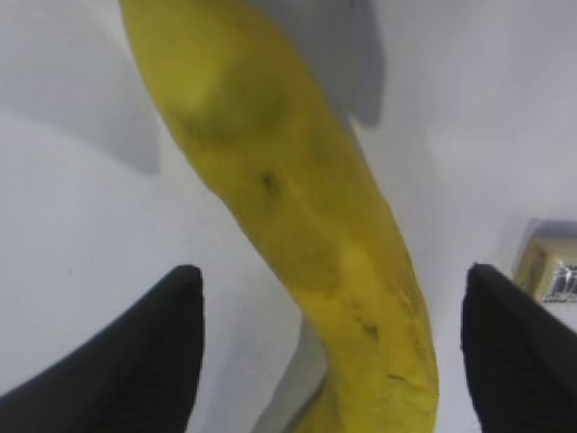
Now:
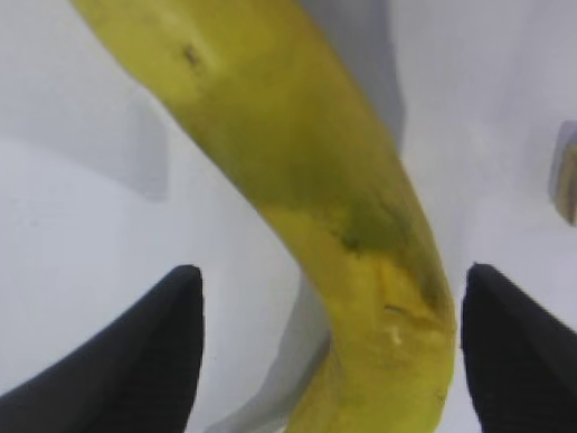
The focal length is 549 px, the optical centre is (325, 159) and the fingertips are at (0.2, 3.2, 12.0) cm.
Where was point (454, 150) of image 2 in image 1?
[443, 236]
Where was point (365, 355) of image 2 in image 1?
[365, 414]
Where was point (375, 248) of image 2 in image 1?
[389, 332]
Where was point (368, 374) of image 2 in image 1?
[366, 430]
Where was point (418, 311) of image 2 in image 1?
[415, 381]
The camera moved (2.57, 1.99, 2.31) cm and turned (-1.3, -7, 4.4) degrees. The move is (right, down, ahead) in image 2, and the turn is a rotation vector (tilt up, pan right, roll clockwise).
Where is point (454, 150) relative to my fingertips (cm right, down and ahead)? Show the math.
In image 1: (443, 236)
Lens distortion: small
Without the rotation = (443, 236) rotated by (1.3, 7, -4.4) degrees = (520, 214)
Shift in x = 520 − 454 = 66 px
Pixels from centre = 520 − 325 = 195 px
Depth = (focal length × move right − pixels from centre × move ahead) / shift = (549 × 2.57 − 195 × 2.31) / 66 = (1410.93 − 450.45) / 66 = 960.48 / 66 = 14.6 cm
Right of the camera = (x − centre x) × depth / focal length = (454 − 325) × 14.6 / 549 = 3.4 cm
Down from the camera = (y − centre y) × depth / focal length = (150 − 159) × 14.6 / 549 = -0.2 cm
Offset = (right, down, depth) − fingertips = (3.4, -0.2, 14.6) − (0.2, 3.2, 12.0) = (3.2, -3.4, 2.6) cm
Between the fingers? no
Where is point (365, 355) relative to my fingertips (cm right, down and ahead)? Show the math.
In image 1: (365, 414)
Lens distortion: small
Without the rotation = (365, 414) rotated by (1.3, 7, -4.4) degrees = (452, 397)
Shift in x = 452 − 365 = 87 px
Pixels from centre = 452 − 325 = 127 px
Depth = (focal length × move right − pixels from centre × move ahead) / shift = (549 × 2.57 − 127 × 2.31) / 87 = (1410.93 − 293.37) / 87 = 1117.56 / 87 = 12.8 cm
Right of the camera = (x − centre x) × depth / focal length = (365 − 325) × 12.8 / 549 = 0.9 cm
Down from the camera = (y − centre y) × depth / focal length = (355 − 159) × 12.8 / 549 = 4.6 cm
Offset = (right, down, depth) − fingertips = (0.9, 4.6, 12.8) − (0.2, 3.2, 12.0) = (0.7, 1.4, 0.8) cm
Between the fingers? maybe
